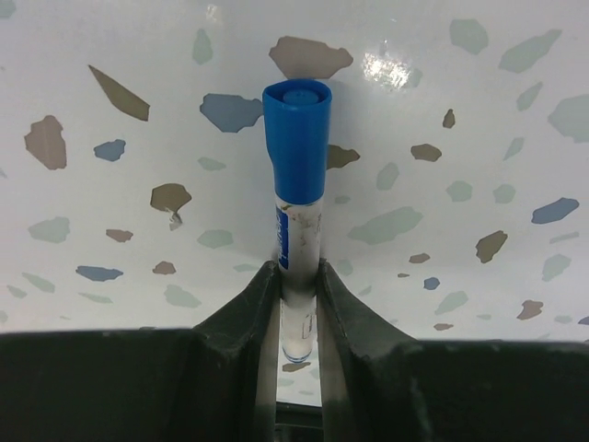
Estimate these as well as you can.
Which is nearest the camera out of the surface at (x=529, y=324) and the blue-capped pen at (x=296, y=147)?
the blue-capped pen at (x=296, y=147)
Which sits in front relative to the camera, the surface at (x=92, y=34) or the surface at (x=429, y=145)?
the surface at (x=92, y=34)
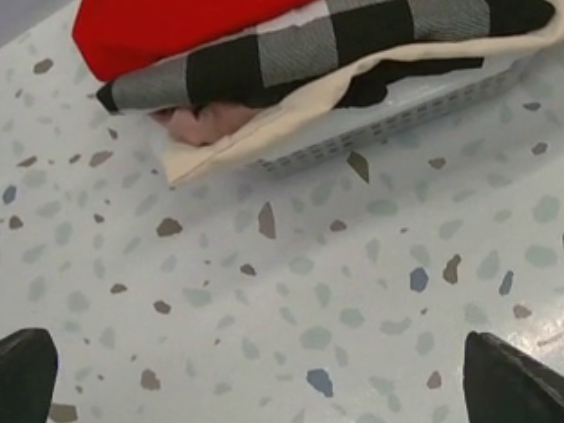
Which is nearest the camera out of the surface at (x=60, y=76) and the surface at (x=479, y=93)?
the surface at (x=479, y=93)
Which sits in front relative to the camera, the surface at (x=315, y=100) or the surface at (x=55, y=288)?
the surface at (x=315, y=100)
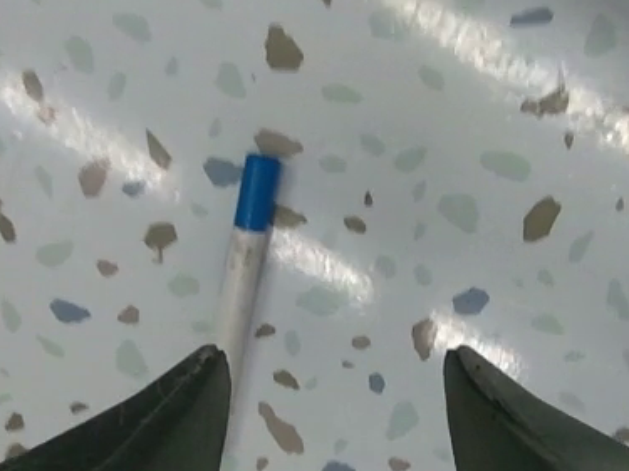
Which is nearest the camera out of the table at (x=596, y=201) and the surface at (x=530, y=470)?
the surface at (x=530, y=470)
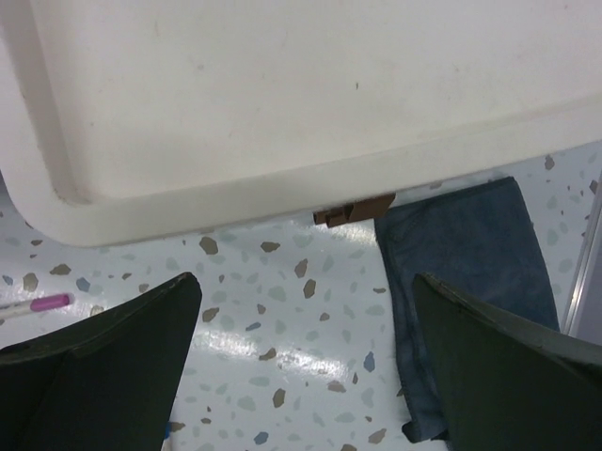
Which is nearest the camera out of the dark blue-grey cloth at (x=470, y=272) and the dark handle at (x=353, y=211)?
the dark handle
